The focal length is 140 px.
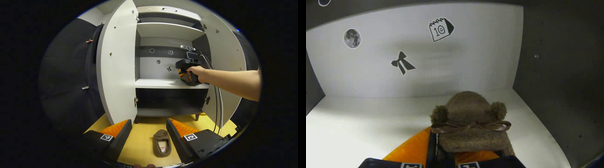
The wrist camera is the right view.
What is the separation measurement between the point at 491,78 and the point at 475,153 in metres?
0.221

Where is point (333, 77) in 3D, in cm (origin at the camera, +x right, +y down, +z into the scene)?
(-28.3, -0.5, 22.5)

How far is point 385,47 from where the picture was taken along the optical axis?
214 millimetres

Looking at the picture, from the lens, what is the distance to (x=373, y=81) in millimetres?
249

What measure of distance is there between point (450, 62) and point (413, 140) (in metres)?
0.180

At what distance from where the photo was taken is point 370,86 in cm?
25.5

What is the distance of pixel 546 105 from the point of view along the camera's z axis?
19.6cm

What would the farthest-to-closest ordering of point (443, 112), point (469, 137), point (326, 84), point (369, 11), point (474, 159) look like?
point (326, 84) → point (369, 11) → point (443, 112) → point (469, 137) → point (474, 159)

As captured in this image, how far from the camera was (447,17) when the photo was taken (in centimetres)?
20.3

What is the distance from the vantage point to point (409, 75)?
255mm

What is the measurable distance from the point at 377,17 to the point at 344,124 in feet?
0.794

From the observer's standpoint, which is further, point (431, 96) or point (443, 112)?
point (431, 96)

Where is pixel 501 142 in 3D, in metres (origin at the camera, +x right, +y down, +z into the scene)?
(0.040, 0.056, 0.099)

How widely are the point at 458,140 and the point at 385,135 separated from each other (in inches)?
6.11

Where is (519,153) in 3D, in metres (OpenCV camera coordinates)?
(0.098, 0.120, 0.159)

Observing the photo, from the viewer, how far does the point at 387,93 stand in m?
0.271

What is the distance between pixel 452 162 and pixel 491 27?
241mm

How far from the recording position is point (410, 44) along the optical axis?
0.220m

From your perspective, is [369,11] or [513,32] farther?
[513,32]

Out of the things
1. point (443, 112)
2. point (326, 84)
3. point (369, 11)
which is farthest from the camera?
point (326, 84)

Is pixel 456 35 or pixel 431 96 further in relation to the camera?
pixel 431 96

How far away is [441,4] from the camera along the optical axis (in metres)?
0.189

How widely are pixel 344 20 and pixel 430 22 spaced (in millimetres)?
173
